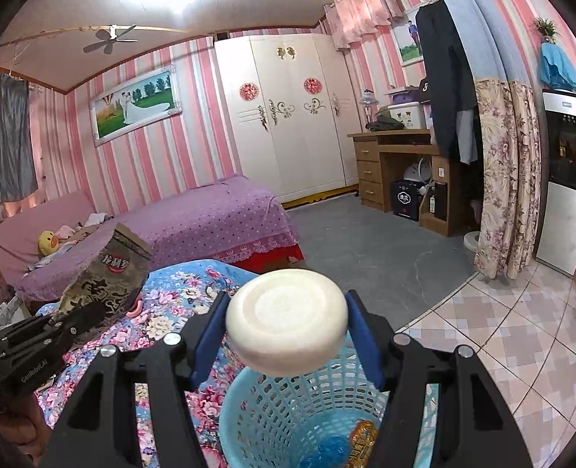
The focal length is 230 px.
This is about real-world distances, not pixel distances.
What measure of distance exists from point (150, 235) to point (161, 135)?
209.6 cm

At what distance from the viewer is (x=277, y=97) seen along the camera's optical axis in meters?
2.224

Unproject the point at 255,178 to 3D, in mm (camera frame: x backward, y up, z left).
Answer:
(-2424, 589, 350)

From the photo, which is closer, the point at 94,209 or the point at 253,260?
the point at 253,260

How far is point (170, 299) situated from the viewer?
430mm

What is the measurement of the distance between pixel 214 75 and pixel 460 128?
2.851 m

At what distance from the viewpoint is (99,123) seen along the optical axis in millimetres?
2065

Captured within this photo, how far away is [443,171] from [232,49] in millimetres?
2380

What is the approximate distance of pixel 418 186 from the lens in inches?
63.31

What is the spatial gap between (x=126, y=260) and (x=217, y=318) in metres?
0.109

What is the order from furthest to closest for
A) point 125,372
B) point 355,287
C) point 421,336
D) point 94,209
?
point 94,209, point 355,287, point 421,336, point 125,372

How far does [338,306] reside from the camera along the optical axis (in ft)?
0.319

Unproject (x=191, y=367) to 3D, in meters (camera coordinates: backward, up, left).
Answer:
(-0.062, -0.044, 0.031)

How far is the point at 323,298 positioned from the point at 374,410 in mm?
379

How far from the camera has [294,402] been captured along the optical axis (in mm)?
305

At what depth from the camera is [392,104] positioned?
5.673ft

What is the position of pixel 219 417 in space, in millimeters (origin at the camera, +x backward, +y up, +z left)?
(-185, -199, 73)

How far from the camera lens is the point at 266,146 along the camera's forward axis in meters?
2.353

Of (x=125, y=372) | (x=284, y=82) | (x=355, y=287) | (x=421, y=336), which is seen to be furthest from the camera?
(x=284, y=82)

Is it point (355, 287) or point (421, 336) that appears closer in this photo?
point (421, 336)

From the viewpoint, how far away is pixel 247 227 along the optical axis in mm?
1126

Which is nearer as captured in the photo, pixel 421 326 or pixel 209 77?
pixel 421 326

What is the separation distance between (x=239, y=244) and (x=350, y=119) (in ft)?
7.381
